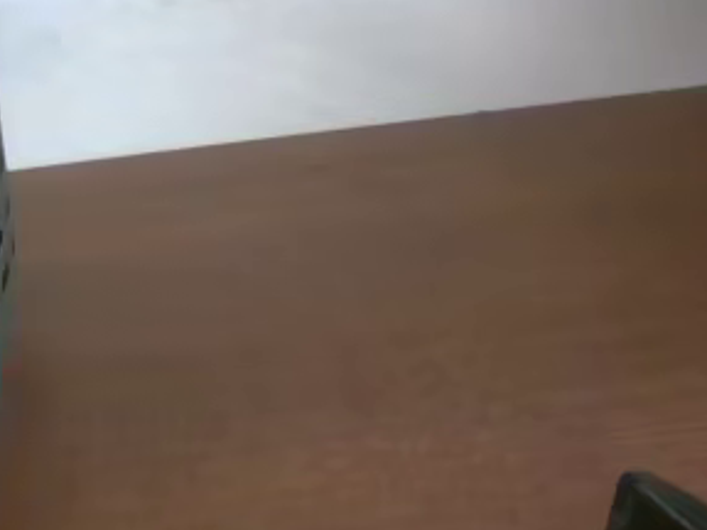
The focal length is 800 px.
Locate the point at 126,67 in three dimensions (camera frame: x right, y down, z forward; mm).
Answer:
(-170, -149, 573)

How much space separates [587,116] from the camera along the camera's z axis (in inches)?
25.21

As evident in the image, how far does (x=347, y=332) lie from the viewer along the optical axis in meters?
0.415

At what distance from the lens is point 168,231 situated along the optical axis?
50.4 cm

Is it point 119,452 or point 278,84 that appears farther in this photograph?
point 278,84

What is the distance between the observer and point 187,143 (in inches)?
24.28

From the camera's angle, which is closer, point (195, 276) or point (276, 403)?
point (276, 403)

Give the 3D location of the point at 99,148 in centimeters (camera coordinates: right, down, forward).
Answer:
(-20.1, -9.2, 60.3)

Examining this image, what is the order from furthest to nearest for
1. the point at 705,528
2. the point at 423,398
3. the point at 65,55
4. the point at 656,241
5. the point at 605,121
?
the point at 605,121
the point at 65,55
the point at 656,241
the point at 423,398
the point at 705,528

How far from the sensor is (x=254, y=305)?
17.09 inches

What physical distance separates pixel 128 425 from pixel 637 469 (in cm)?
21.1

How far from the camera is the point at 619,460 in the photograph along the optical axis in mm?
344

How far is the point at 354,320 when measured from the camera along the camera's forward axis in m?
0.423

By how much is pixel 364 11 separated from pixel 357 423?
345 millimetres

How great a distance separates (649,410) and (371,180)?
25.1 centimetres

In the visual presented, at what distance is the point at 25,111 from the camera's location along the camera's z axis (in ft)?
1.882

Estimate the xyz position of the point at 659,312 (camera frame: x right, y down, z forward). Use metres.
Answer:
(0.148, 0.023, 0.428)

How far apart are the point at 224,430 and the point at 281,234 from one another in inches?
6.80

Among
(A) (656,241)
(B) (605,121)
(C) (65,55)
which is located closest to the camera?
(A) (656,241)

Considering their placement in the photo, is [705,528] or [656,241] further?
[656,241]

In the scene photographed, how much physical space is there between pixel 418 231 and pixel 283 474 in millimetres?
208

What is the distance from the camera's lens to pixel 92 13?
0.545 m
